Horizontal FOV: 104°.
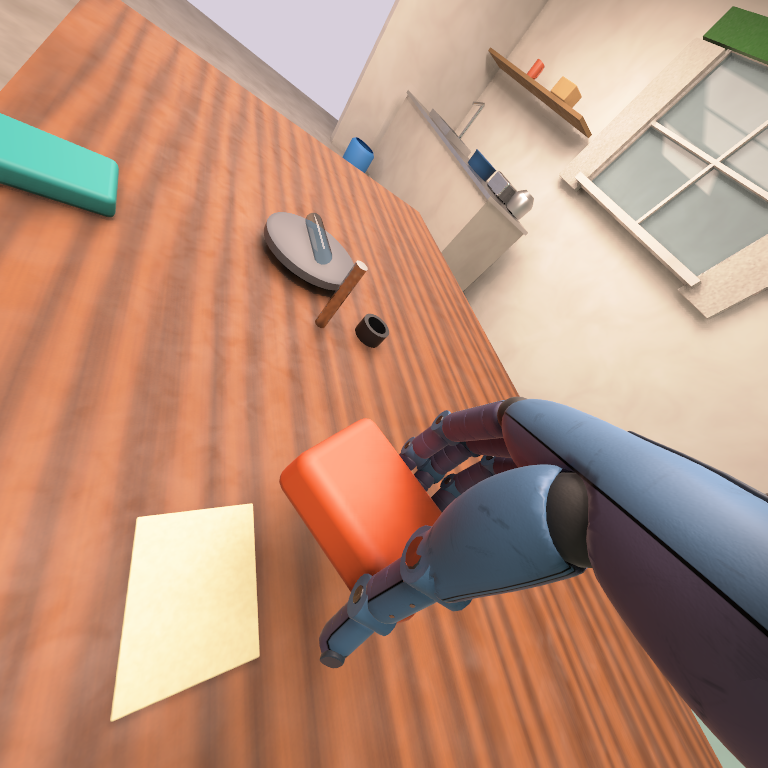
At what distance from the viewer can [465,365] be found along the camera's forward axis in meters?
0.775

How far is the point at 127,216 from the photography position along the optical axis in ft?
1.278

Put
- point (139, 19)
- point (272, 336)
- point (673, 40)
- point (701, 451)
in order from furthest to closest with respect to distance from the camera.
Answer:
point (673, 40) > point (701, 451) > point (139, 19) > point (272, 336)

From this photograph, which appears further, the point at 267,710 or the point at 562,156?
the point at 562,156

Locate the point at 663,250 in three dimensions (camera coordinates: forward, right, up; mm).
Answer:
(2043, 1908, 911)

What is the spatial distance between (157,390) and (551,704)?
60.8 cm

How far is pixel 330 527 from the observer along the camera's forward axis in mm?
138

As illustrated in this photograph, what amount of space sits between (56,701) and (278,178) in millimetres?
848

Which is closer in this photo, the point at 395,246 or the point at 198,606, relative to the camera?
the point at 198,606

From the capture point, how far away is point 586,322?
2.464 meters

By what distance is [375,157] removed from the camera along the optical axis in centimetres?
366.6

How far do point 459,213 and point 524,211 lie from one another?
0.569m

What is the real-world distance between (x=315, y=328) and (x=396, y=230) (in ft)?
2.262

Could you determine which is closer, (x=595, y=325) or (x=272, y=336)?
(x=272, y=336)

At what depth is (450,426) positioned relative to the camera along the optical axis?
16.6cm

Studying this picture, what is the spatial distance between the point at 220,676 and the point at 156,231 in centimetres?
49.8

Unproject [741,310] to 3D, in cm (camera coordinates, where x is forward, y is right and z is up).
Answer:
(183.3, 218.9, 45.0)

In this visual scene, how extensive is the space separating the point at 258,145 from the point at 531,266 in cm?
281.1

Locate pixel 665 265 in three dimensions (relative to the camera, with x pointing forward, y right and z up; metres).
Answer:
(2.102, 1.977, 0.832)

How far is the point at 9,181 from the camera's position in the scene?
12.29 inches

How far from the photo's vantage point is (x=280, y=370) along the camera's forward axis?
0.407 metres

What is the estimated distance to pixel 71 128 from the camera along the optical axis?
1.346 ft

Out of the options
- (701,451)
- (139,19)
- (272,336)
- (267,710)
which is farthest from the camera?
(701,451)
